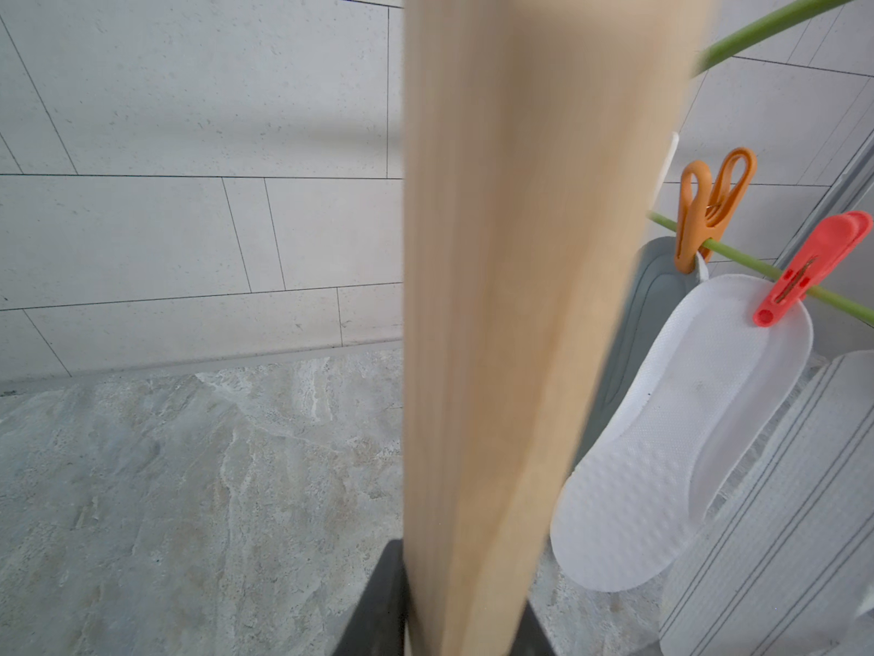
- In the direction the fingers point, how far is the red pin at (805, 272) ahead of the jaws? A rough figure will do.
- 10cm
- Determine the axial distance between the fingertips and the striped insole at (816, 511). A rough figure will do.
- 6cm
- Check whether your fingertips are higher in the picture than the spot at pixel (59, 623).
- Yes
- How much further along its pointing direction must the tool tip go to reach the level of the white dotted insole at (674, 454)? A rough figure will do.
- 11cm
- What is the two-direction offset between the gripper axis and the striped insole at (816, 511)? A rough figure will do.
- Right by 17cm, down by 5cm
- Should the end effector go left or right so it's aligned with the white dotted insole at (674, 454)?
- Right
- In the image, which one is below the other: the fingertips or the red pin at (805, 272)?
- The fingertips
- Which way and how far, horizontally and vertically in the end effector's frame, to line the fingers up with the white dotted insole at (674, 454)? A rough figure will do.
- Right by 14cm, down by 7cm
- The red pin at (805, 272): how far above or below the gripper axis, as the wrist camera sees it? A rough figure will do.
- Up by 4cm
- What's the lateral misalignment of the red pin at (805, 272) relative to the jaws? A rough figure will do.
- Right by 17cm
